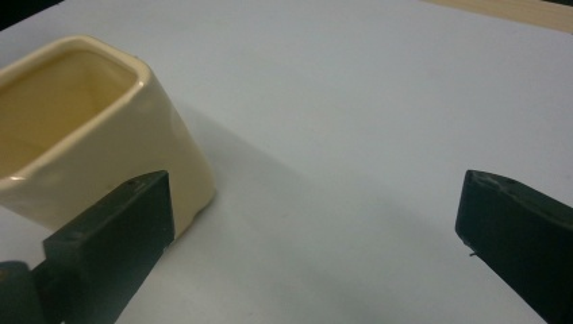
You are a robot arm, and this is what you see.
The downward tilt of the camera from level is 54 degrees.
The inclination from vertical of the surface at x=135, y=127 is 2 degrees.
